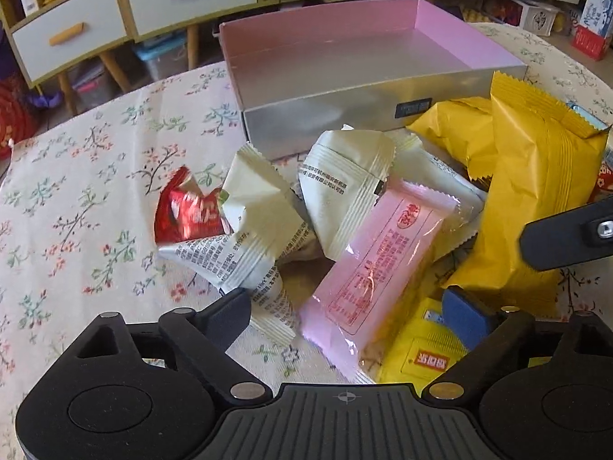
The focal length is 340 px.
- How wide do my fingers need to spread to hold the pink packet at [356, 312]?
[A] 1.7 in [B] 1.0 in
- A
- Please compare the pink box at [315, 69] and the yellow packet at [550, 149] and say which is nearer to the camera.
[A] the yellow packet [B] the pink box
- A
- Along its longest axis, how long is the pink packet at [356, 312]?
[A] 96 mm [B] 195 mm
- A
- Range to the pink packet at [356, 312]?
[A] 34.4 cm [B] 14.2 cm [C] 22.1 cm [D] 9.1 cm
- B
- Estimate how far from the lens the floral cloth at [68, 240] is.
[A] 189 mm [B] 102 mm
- A
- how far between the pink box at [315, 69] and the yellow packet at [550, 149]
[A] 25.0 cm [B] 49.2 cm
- A
